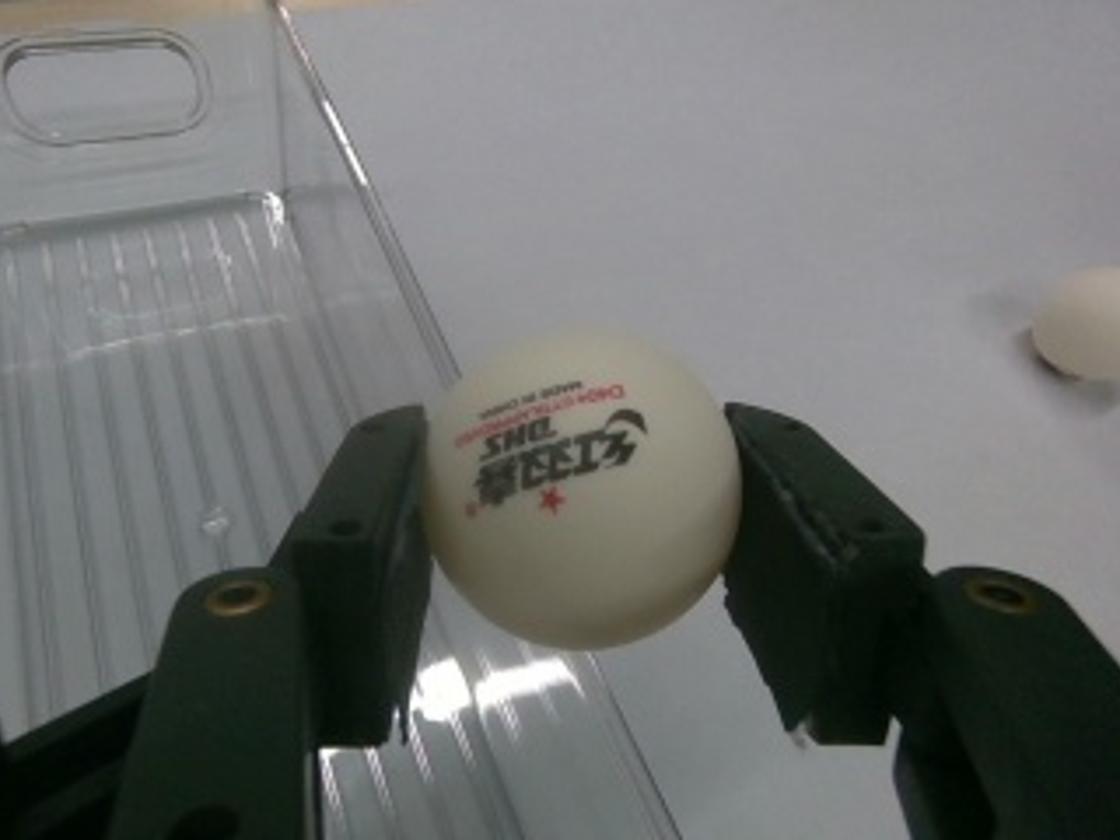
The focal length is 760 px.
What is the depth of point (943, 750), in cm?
6.5
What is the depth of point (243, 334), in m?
0.232
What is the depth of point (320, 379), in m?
0.227
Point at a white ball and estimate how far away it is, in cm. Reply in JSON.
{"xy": [1104, 320], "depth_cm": 25.4}
